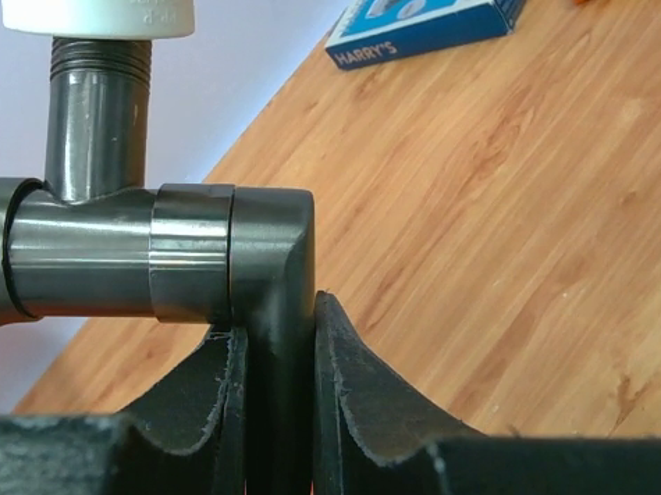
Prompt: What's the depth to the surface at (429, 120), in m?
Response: Somewhere near 0.476 meters.

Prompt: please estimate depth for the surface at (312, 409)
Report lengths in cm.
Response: It's about 11.5 centimeters away.

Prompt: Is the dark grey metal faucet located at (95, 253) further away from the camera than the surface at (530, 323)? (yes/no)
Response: No

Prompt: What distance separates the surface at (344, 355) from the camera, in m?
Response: About 0.102 meters from the camera.

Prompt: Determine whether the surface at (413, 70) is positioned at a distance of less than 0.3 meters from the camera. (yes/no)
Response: No

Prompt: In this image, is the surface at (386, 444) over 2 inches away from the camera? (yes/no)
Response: Yes

